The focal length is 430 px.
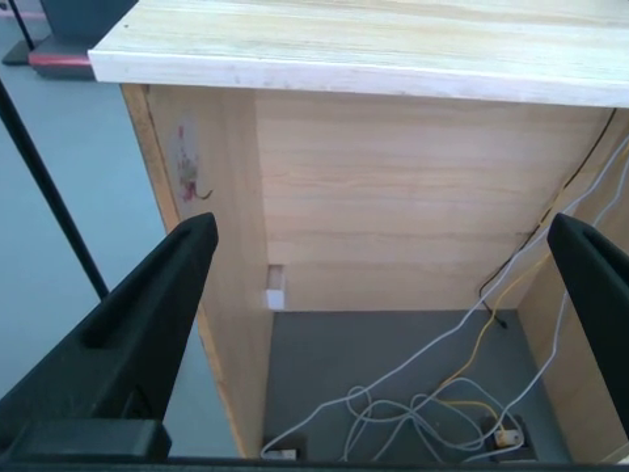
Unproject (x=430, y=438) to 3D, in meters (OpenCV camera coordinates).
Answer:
(0.289, 0.501, 1.064)

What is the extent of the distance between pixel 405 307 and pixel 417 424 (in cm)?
33.3

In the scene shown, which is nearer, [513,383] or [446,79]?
[446,79]

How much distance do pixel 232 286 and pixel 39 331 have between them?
0.896 metres

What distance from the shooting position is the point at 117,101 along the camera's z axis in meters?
2.056

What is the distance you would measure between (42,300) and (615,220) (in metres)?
1.480

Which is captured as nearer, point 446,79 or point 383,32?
point 446,79

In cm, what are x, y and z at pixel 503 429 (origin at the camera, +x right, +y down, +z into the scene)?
(48.1, 49.0, 107.3)

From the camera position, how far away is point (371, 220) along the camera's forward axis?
3.428 feet

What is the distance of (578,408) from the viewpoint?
3.305 ft

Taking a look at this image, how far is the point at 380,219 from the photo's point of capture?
104.1cm

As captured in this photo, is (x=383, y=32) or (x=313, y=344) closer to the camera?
(x=383, y=32)

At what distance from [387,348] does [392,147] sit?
1.936 feet

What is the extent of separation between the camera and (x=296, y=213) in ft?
3.369

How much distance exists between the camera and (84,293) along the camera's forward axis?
1.336 meters

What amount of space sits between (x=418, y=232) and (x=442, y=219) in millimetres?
66

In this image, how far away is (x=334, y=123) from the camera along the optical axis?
0.863 meters

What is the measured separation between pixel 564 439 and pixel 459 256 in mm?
531

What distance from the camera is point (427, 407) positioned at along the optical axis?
111.3 cm

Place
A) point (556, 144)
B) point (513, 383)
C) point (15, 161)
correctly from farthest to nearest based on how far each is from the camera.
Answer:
point (15, 161) → point (513, 383) → point (556, 144)

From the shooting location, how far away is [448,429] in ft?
3.528

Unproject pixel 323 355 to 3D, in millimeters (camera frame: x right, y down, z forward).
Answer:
(28, 327, 1203)

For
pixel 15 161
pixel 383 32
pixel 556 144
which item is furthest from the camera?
pixel 15 161
